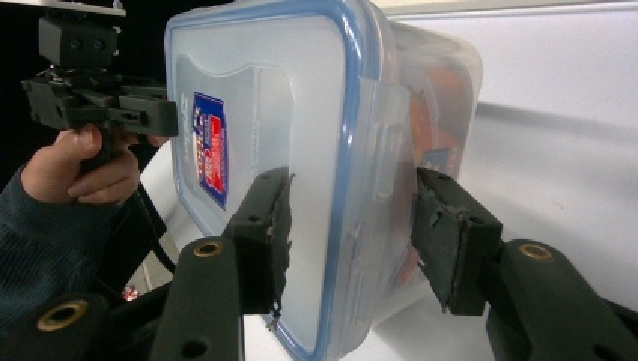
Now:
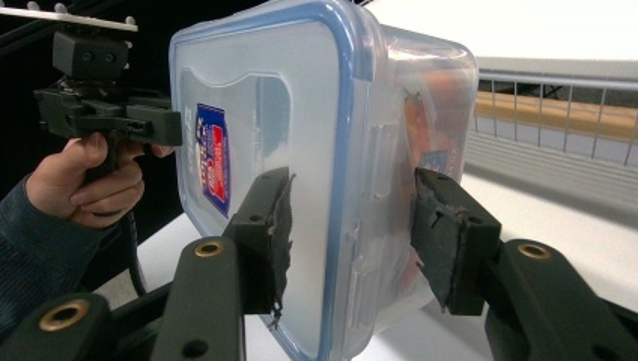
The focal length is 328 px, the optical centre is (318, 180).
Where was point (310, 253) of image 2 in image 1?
moved
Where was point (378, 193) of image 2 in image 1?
moved
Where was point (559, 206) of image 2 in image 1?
out of view
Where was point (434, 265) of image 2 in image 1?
on the gripper
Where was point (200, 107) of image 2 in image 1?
moved
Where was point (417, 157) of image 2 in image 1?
moved
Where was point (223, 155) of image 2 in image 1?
moved
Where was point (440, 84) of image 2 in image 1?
moved
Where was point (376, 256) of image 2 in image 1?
moved
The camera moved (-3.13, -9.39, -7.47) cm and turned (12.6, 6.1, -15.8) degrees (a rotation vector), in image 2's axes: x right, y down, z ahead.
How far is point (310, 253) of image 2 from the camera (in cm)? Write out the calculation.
In image 1: it moved, so can't triangulate
Depth by eye ≈ 9.5 cm
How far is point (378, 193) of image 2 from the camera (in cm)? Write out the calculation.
In image 1: it moved, so can't triangulate
Depth by eye ≈ 8.8 cm
